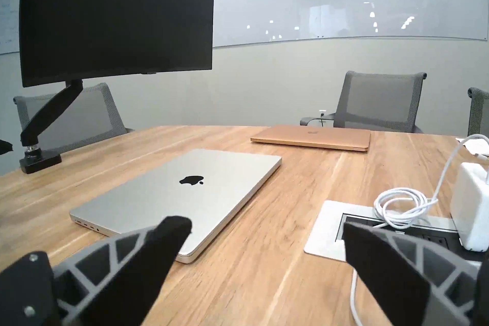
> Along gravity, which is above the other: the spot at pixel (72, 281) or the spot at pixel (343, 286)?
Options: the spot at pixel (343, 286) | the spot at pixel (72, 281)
the spot at pixel (72, 281)
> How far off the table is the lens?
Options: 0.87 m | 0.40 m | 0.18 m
0.18 m
